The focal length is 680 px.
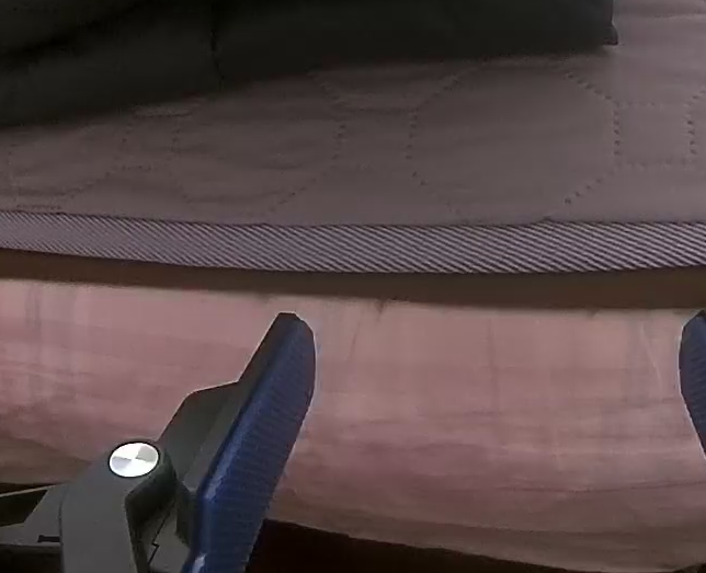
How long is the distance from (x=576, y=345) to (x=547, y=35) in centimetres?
8.6

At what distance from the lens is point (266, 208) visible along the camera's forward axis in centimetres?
18.9

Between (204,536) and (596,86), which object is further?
(596,86)

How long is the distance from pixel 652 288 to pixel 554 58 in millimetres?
75

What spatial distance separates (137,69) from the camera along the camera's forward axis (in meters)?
0.20

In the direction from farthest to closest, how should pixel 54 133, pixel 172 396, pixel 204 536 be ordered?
pixel 54 133
pixel 172 396
pixel 204 536

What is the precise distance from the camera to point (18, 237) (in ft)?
0.70

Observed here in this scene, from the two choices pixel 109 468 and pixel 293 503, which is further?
pixel 293 503

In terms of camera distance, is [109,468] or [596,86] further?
[596,86]

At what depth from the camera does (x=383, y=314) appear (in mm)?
172

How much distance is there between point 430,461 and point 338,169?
8.2 cm

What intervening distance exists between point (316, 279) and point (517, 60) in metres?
0.09

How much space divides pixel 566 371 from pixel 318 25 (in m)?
0.11

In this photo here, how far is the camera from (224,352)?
7.23 inches

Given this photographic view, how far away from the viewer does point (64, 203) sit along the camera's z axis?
21.3 centimetres

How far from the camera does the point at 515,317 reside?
16.2 centimetres

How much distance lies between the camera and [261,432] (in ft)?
0.32

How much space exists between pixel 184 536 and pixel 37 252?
164mm

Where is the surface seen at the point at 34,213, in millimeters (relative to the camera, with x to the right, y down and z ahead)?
(-111, -20, 216)

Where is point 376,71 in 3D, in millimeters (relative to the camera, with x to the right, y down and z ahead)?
(6, -64, 197)

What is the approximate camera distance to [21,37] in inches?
7.36

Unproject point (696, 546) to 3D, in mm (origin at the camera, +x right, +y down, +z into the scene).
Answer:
(85, 73, 154)

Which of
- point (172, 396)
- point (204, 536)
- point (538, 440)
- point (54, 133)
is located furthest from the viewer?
point (54, 133)
